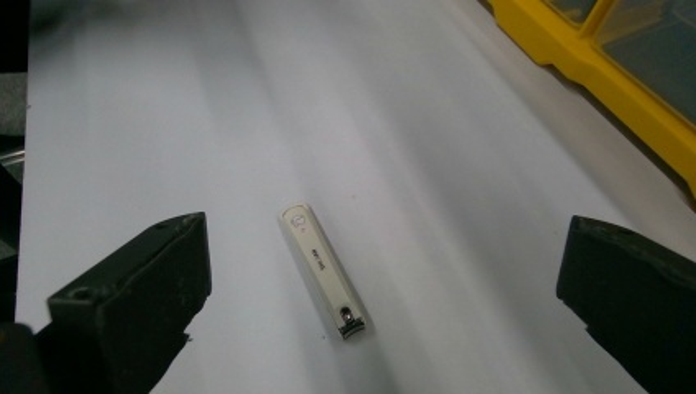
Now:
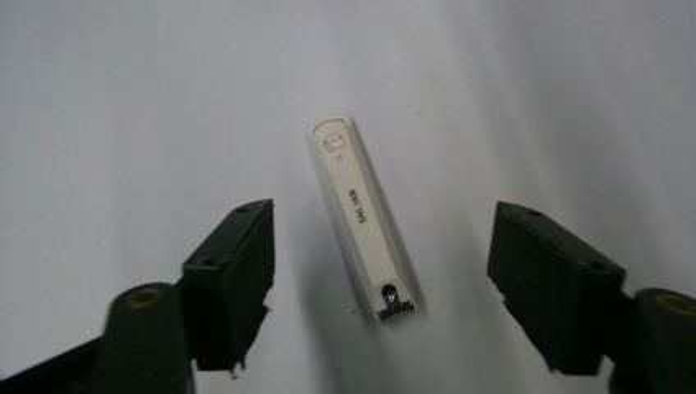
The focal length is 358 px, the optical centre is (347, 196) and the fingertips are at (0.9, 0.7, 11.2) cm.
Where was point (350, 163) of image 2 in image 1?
[310, 232]
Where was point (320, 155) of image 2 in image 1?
[290, 229]
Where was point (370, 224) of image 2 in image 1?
[328, 269]
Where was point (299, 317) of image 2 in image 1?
[285, 349]
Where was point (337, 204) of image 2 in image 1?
[303, 260]
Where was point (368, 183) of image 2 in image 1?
[323, 244]
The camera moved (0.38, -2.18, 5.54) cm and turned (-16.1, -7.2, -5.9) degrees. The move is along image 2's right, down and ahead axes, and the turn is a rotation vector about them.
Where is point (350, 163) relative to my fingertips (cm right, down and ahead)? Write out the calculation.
In image 1: (310, 232)
Lens distortion: small
With the camera's turn undone = (310, 232) rotated by (16.1, 7.2, 5.9) degrees = (357, 129)
Parallax in y = 129 - 163 = -34 px
Pixels from centre = 129 - 196 = -67 px
Depth = (focal length * move down - pixels from centre * move ahead) / parallax = (358 * (-2.18) - (-67) * 5.54) / (-34) = (-780.44 - (-371.18)) / (-34) = -409.26 / (-34) = 12.0 cm
Right of the camera = (x - centre x) * depth / focal length = (350 - 347) * 12.0 / 358 = 0.1 cm
Down from the camera = (y - centre y) * depth / focal length = (163 - 196) * 12.0 / 358 = -1.1 cm
From the fingertips = (right, down, depth) - fingertips = (0.1, -1.1, 12.0) - (0.9, 0.7, 11.2) = (-0.8, -1.8, 0.8) cm
Between the fingers? maybe
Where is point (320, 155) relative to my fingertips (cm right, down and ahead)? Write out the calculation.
In image 1: (290, 229)
Lens distortion: small
With the camera's turn undone = (290, 229) rotated by (16.1, 7.2, 5.9) degrees = (337, 124)
Parallax in y = 124 - 155 = -31 px
Pixels from centre = 124 - 196 = -72 px
Depth = (focal length * move down - pixels from centre * move ahead) / parallax = (358 * (-2.18) - (-72) * 5.54) / (-31) = (-780.44 - (-398.88)) / (-31) = -381.56 / (-31) = 12.3 cm
Right of the camera = (x - centre x) * depth / focal length = (320 - 347) * 12.3 / 358 = -0.9 cm
Down from the camera = (y - centre y) * depth / focal length = (155 - 196) * 12.3 / 358 = -1.4 cm
From the fingertips = (right, down, depth) - fingertips = (-0.9, -1.4, 12.3) - (0.9, 0.7, 11.2) = (-1.8, -2.1, 1.1) cm
Between the fingers? no
